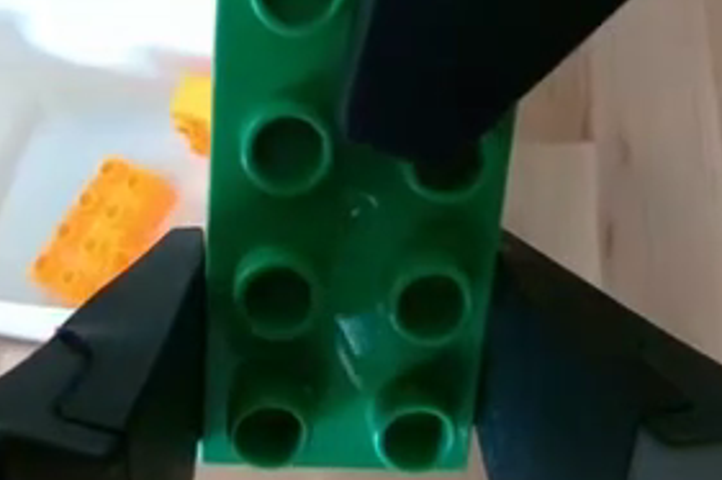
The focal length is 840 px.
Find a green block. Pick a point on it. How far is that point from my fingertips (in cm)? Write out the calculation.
Where the fingertips would meet: at (335, 272), depth ≈ 11.0 cm
Green block: at (350, 234), depth ≈ 8.8 cm
Forward = object depth - fingertip depth = 8.8 - 11.0 = -2.2 cm
Right of the fingertips ≈ 0.0 cm
Down from the fingertips ≈ -0.8 cm
Distance = √(forward² + right² + down²) = √((-2.2)² + 0.0² + (-0.8)²) = 2.3 cm
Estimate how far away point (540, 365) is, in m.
0.076
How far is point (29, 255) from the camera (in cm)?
37.8
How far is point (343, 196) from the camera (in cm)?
8.7
